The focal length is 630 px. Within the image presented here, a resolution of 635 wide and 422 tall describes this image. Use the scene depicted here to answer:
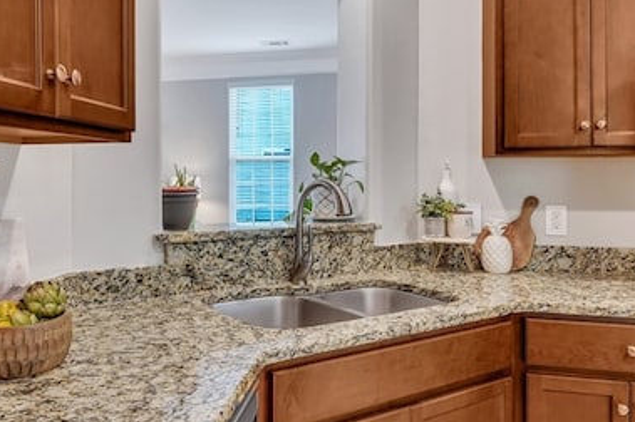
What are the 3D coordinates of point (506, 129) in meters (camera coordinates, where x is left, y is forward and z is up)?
(-0.68, 2.37, 0.30)

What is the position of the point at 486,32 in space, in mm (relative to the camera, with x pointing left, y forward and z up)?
(-658, 2518, 704)

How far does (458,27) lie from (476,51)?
125 millimetres

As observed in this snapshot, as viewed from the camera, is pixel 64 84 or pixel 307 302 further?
pixel 307 302

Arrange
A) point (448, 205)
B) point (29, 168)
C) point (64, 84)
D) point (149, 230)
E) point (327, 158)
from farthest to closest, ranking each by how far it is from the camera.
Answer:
point (327, 158)
point (448, 205)
point (149, 230)
point (29, 168)
point (64, 84)

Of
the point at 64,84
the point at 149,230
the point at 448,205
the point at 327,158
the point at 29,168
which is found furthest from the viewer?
the point at 327,158

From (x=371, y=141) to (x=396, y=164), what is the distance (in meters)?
0.16

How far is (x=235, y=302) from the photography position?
201cm

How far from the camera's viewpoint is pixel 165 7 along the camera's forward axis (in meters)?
5.23

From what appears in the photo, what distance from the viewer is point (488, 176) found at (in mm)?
2658

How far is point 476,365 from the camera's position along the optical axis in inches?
75.7

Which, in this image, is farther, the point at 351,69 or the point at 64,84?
the point at 351,69

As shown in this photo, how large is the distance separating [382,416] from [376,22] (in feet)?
5.05

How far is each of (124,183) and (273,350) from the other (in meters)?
0.76

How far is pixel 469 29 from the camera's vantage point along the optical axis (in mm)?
2629

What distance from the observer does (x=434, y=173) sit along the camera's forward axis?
268cm

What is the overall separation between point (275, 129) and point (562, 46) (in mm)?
5392

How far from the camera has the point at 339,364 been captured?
1.59 metres

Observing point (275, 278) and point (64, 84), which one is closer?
point (64, 84)

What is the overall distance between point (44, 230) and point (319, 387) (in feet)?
2.71

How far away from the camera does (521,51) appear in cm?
232

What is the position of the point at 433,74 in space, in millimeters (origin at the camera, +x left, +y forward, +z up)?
(-479, 2674, 575)

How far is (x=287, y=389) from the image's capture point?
149 centimetres
